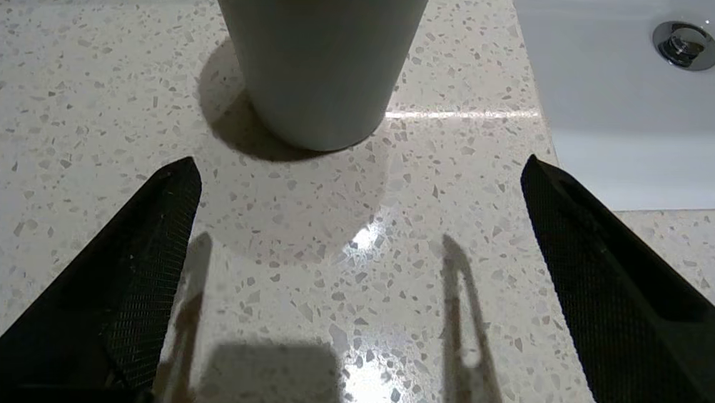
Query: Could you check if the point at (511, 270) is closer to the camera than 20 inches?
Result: yes
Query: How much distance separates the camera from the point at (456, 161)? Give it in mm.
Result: 201 millimetres
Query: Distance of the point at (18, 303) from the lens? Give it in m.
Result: 0.160 metres
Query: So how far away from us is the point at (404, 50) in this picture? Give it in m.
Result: 0.157 metres
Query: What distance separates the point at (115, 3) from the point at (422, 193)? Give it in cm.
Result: 17.7 centimetres
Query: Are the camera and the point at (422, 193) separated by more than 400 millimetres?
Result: no
